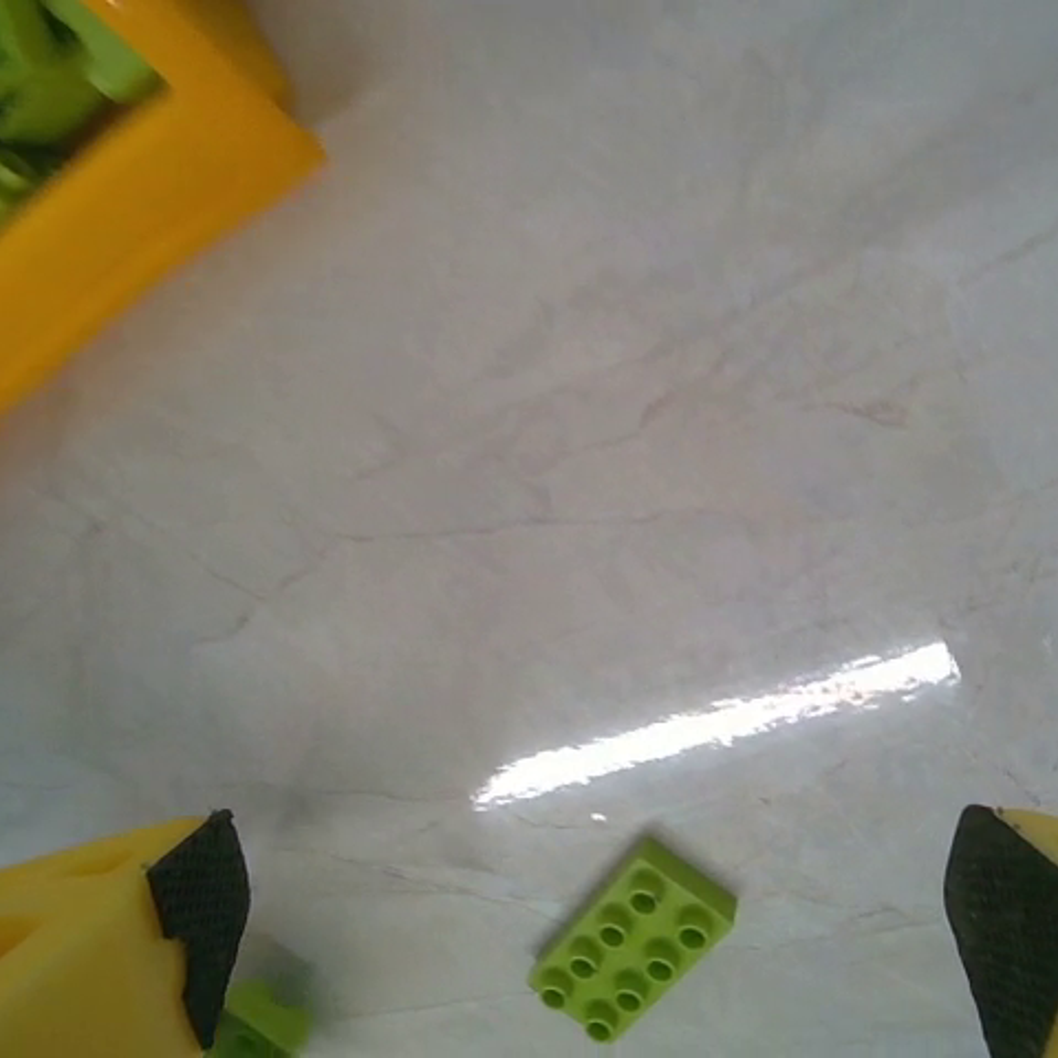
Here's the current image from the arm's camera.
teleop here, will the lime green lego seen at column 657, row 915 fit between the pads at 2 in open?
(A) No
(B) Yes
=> (B) Yes
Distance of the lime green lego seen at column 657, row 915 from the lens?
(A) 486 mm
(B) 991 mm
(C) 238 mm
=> (C) 238 mm
